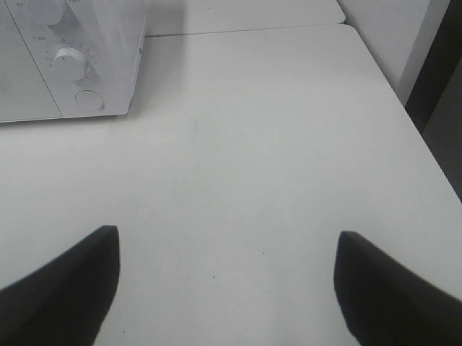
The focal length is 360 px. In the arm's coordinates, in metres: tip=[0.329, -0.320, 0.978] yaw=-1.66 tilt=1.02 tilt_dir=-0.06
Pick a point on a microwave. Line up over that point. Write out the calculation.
Microwave: at (71, 64)
Where the gripper would land: below the image
Error right in the image ≈ -0.192 m
Error up in the image ≈ 0.309 m
Image right, in the arm's axes = (cos(yaw), sin(yaw)) = (cos(-1.66), sin(-1.66)) = (-0.089, -0.996)
Image up, in the arm's axes = (-sin(yaw), cos(yaw)) = (0.996, -0.089)
Move = error right * image right + error up * image up = -0.192 * (-0.089, -0.996) + 0.309 * (0.996, -0.089) = (0.325, 0.164) m
Goal = tip + move = (0.329, -0.320) + (0.325, 0.164) = (0.654, -0.156) m
Length of the move = sqrt(0.325^2 + 0.164^2) = 0.364 m
Lined up before the move (within 0.02 m)? 0.364 >= 0.02, so no
